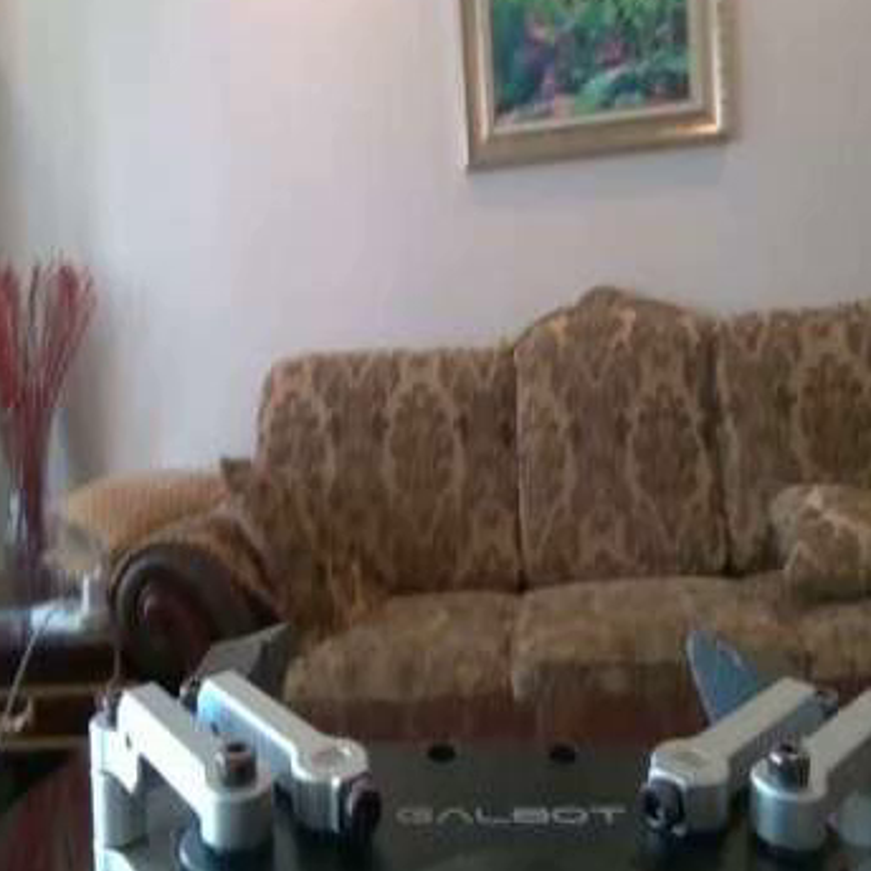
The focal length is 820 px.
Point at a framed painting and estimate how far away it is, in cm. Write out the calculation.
Pixel: (593, 6)
Endpoints: (463, 19), (721, 5)
Span in the image = sqrt((721 - 463)^2 + (19 - 5)^2) = 258 px
Physical span: about 76.7 cm
Depth = focal length * physical span / span in the image = 820 * 76.7 / 258 = 243.8 cm
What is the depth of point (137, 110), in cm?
267.4
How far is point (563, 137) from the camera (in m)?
2.508
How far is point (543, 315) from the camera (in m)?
2.519
